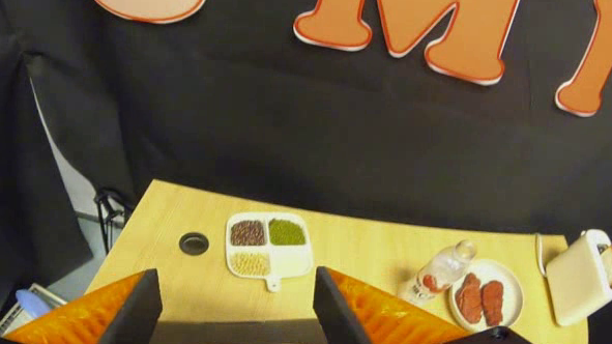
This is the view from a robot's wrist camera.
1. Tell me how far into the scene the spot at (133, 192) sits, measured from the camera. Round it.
108cm
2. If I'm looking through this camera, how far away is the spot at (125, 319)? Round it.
10cm
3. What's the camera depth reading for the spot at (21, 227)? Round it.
74cm
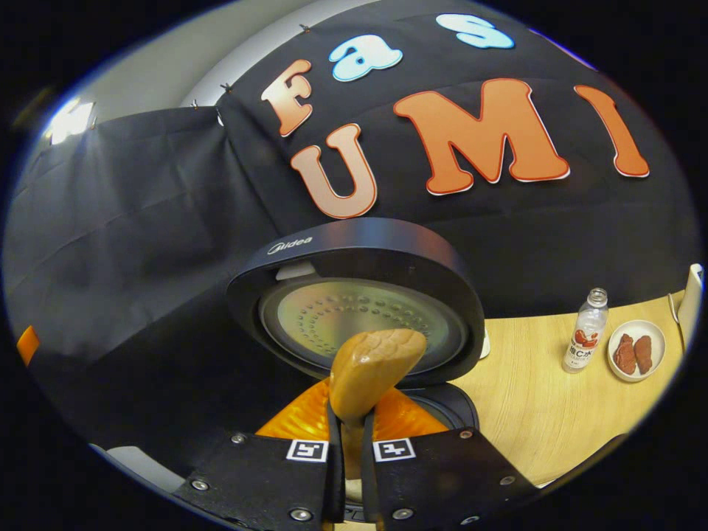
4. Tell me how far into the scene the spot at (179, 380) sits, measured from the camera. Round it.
63cm
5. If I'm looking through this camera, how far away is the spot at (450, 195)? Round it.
52cm
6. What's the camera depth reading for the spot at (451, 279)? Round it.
12cm
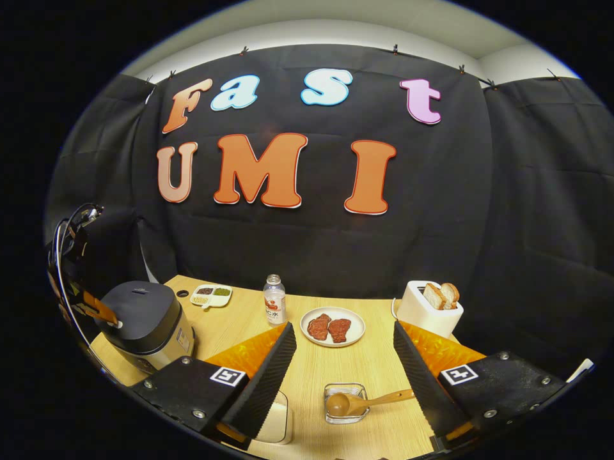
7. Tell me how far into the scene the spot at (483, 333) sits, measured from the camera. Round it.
52cm
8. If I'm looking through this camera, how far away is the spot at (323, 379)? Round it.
35cm
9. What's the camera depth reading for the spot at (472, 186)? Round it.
63cm
